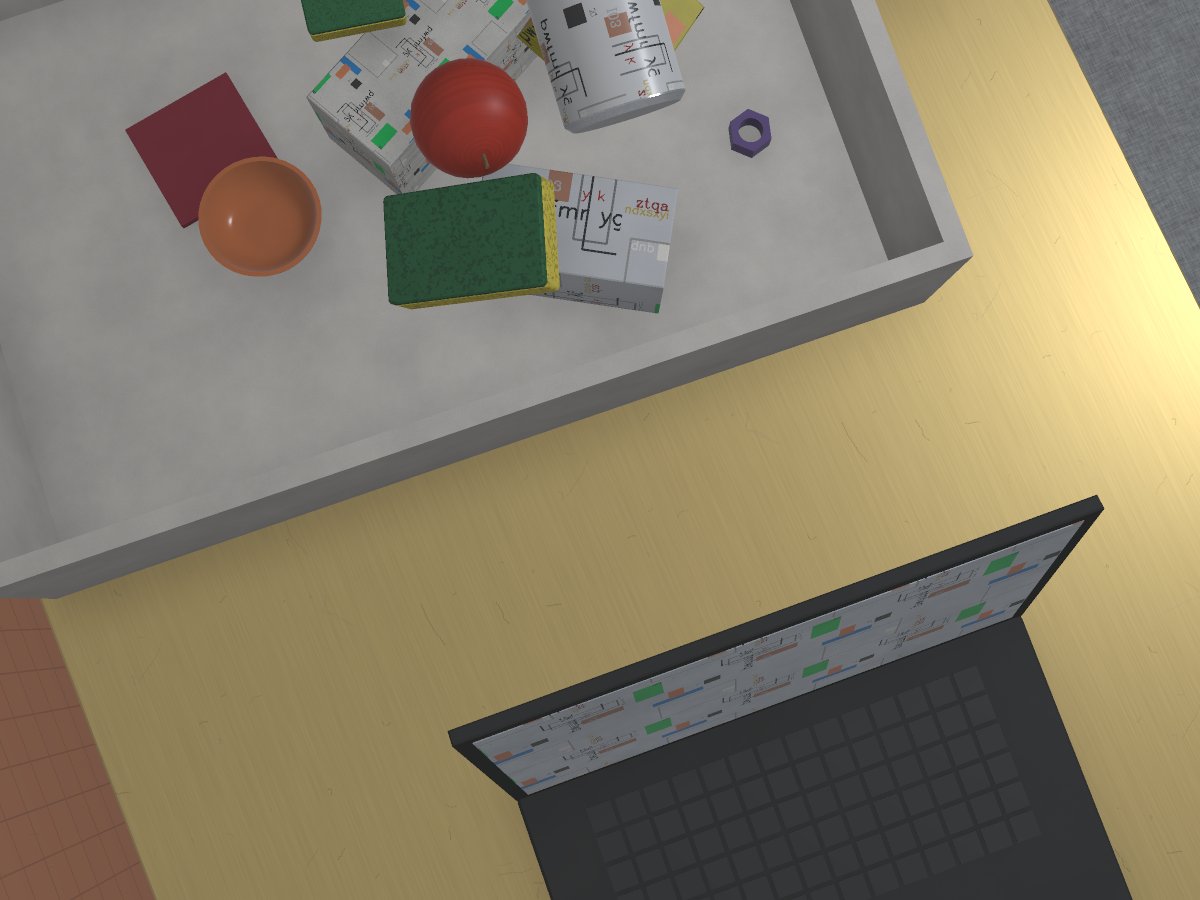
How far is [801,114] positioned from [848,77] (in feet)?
0.21

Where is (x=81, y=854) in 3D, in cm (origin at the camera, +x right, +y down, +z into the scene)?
(-35.6, 27.8, 92.6)

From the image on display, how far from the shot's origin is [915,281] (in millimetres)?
796

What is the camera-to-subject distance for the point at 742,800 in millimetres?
846

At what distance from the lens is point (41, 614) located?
1031 mm

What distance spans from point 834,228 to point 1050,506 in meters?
0.23

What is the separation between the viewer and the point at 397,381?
2.908 ft

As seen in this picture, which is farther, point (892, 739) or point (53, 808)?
point (53, 808)

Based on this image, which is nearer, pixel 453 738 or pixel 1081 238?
pixel 453 738

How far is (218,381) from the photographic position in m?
0.89

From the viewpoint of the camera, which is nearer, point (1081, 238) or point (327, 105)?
point (327, 105)

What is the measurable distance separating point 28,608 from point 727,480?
53.8 cm

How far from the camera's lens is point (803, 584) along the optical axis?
0.87 m

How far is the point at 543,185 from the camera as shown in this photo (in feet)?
2.58

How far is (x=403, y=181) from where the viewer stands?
86.6 cm

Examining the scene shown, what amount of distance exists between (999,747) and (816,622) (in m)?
0.25

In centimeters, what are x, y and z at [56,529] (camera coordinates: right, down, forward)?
(-35.3, 5.2, 87.5)
